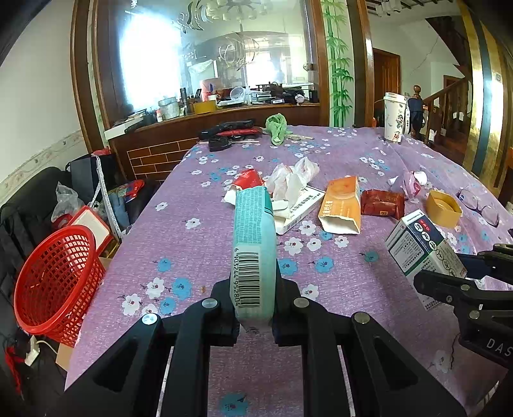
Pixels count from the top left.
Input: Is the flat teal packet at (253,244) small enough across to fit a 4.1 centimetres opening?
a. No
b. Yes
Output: b. Yes
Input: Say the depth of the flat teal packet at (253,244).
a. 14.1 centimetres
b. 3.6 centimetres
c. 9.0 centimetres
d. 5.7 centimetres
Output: c. 9.0 centimetres
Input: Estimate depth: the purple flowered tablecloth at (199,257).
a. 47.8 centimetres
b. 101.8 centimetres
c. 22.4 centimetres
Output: c. 22.4 centimetres
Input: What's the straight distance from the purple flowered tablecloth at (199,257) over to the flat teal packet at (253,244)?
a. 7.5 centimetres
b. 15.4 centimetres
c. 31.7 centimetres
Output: b. 15.4 centimetres
